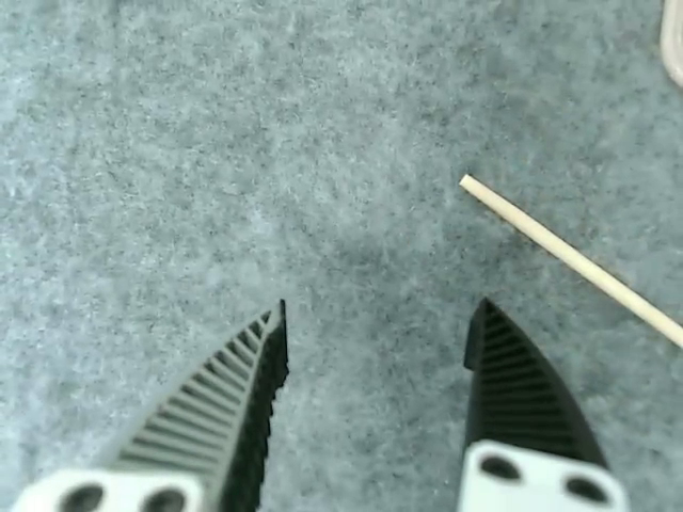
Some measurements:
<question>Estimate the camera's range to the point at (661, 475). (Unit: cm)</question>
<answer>Roughly 15.7 cm.</answer>
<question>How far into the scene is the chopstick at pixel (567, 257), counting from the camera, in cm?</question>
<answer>It's roughly 15.2 cm from the lens.</answer>
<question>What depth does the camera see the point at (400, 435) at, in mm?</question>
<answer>I'd estimate 152 mm.</answer>
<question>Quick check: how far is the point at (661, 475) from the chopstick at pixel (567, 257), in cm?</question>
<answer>Looks like 7.8 cm.</answer>
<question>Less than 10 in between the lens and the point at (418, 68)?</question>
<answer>yes</answer>
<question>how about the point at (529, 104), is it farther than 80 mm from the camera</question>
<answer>yes</answer>
